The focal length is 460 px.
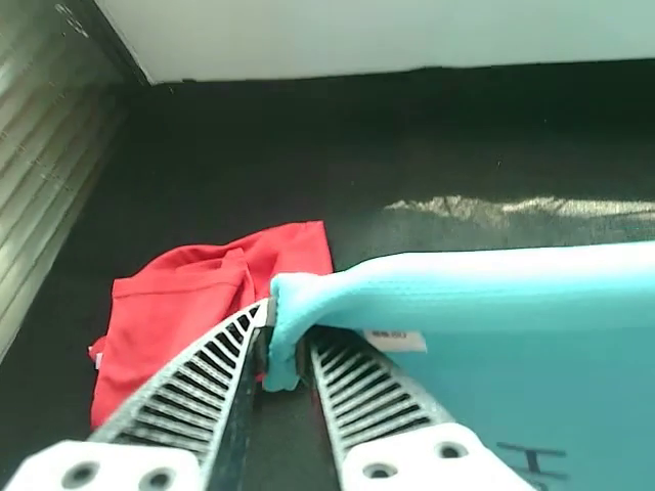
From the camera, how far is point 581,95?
51.6 cm

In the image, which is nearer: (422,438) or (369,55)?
(422,438)

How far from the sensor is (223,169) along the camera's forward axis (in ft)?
1.940

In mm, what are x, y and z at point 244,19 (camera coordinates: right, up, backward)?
(-97, 294, -628)

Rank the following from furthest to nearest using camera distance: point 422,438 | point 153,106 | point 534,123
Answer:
point 153,106
point 534,123
point 422,438

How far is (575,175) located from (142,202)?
49.7 centimetres

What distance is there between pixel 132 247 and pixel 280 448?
0.302 meters

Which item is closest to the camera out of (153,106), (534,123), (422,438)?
(422,438)

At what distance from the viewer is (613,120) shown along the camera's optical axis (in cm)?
48.8

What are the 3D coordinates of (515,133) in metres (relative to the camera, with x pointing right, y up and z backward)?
(0.217, 0.115, -0.511)

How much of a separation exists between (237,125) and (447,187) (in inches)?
11.74

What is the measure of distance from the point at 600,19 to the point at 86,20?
0.644m

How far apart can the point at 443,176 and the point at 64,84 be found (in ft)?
1.632

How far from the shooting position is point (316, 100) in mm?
622

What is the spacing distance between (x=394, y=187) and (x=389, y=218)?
41 millimetres

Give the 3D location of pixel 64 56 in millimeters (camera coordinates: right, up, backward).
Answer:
(-328, 238, -610)

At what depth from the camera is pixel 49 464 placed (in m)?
0.070

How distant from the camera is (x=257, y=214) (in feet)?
1.768

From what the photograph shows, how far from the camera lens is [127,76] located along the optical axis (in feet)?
2.369

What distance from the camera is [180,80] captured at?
0.745m

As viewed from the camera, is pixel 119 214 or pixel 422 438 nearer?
pixel 422 438

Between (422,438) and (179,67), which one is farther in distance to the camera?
(179,67)

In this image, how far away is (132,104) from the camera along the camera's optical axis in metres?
0.727
